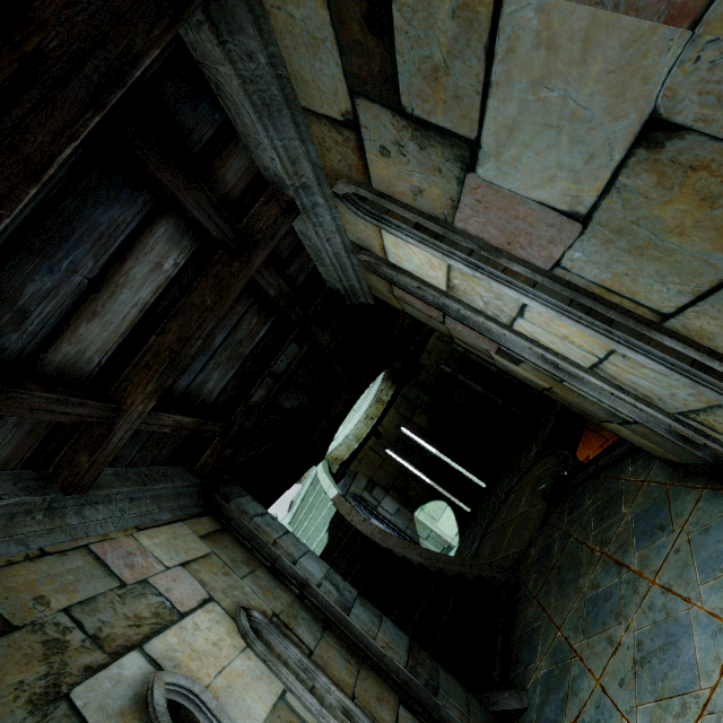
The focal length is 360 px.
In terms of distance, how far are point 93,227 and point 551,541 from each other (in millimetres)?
6433

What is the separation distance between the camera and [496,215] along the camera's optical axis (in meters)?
1.97

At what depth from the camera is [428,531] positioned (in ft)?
38.3

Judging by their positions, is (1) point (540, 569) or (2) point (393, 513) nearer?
(1) point (540, 569)

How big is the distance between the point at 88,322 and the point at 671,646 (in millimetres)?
4649

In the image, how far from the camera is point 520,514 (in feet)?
24.3

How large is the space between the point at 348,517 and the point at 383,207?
690cm

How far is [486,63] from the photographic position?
132cm

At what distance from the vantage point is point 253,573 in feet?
11.9

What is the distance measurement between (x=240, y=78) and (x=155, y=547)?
138 inches

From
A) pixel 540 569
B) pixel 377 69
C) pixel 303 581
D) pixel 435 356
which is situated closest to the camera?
pixel 377 69

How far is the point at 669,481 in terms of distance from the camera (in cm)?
369

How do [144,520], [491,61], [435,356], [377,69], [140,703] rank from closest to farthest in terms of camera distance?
[491,61], [377,69], [140,703], [144,520], [435,356]

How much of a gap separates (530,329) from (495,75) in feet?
6.27

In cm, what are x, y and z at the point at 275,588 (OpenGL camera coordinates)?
(-87, -228, -364)

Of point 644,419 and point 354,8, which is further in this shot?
point 644,419

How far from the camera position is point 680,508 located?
331 cm

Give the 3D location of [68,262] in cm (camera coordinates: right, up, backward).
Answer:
(-174, 59, -214)

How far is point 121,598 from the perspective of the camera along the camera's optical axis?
2.43m

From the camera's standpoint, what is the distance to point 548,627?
409 centimetres

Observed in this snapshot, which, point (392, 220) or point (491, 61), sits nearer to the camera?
point (491, 61)

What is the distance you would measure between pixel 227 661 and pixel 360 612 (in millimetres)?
1731

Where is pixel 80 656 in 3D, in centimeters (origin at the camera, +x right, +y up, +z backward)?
(-151, -159, -195)
